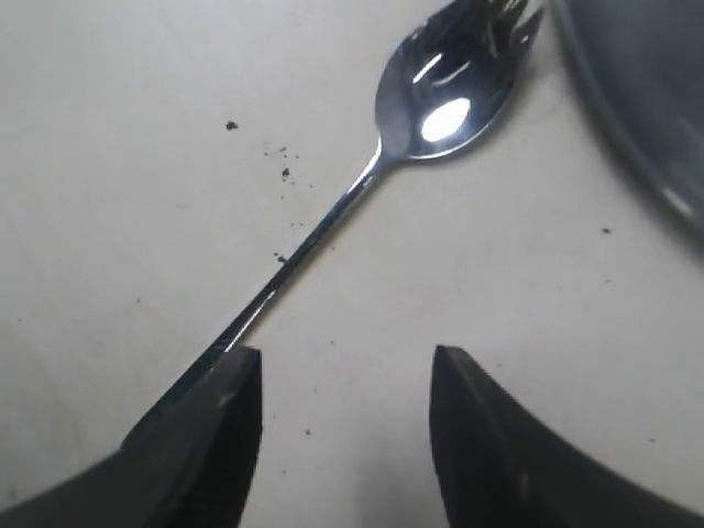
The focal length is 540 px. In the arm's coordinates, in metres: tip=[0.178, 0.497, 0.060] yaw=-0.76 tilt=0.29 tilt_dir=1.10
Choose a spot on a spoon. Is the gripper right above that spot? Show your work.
Spoon: pixel (440, 99)
Spot straight below the gripper: (361, 319)
Gap right in the picture ≈ 0.024 m
Gap up in the picture ≈ 0.075 m
Picture right, in the arm's axes = (cos(yaw), sin(yaw)) = (cos(-0.76), sin(-0.76)) = (0.725, -0.689)
Picture up, in the arm's axes = (-sin(yaw), cos(yaw)) = (0.689, 0.725)
Move = gap right × picture right + gap up × picture up = 0.024 × (0.725, -0.689) + 0.075 × (0.689, 0.725) = (0.069, 0.038) m
Target = tip + move = (0.178, 0.497) + (0.069, 0.038) = (0.247, 0.535) m
Distance to move = √(0.069² + 0.038²) = 0.079 m
Lined up (within 0.02 m)? 0.079 ≥ 0.02, so no
